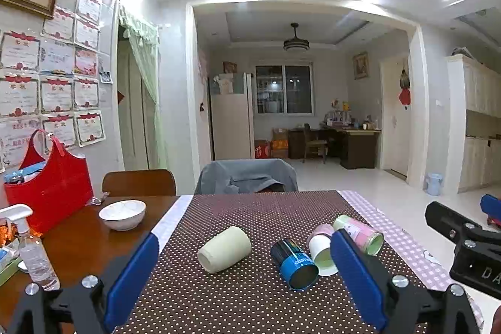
The cream cup @ [224, 249] width? -> 0.078 m.
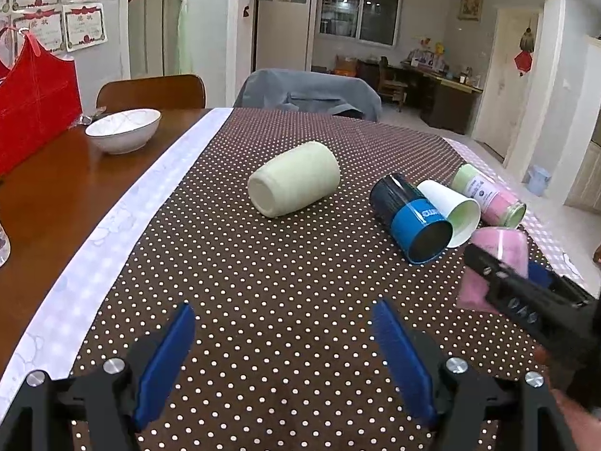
The pale green cup @ [295, 184] width? -> 0.074 m.
